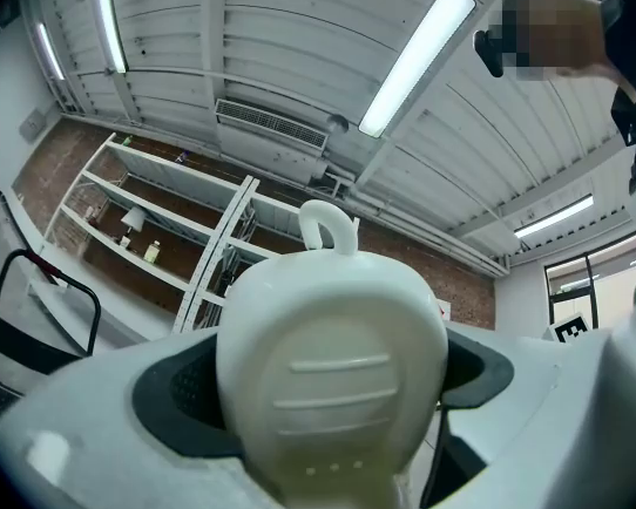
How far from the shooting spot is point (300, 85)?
120.6cm

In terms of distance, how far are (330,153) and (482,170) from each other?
1790mm

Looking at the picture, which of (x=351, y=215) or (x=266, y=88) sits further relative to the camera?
(x=351, y=215)

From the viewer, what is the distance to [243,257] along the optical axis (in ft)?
5.559

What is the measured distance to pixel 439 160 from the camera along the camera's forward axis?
1.488m

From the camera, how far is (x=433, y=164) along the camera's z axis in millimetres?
1554

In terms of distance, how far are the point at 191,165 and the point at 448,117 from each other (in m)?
2.916

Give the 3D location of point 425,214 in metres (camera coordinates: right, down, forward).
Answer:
(1.639, -0.601, 2.384)

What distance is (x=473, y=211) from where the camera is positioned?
1.963 meters

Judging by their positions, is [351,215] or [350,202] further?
[351,215]

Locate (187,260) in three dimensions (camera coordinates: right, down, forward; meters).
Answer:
(-1.353, 0.089, 1.633)

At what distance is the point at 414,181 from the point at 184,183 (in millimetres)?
2564

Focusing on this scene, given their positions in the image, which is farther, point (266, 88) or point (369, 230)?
point (369, 230)

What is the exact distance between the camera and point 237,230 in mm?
1800

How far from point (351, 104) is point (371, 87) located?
251 mm

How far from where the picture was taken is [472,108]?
2.863 ft

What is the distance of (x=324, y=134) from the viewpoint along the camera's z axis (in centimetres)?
146.1
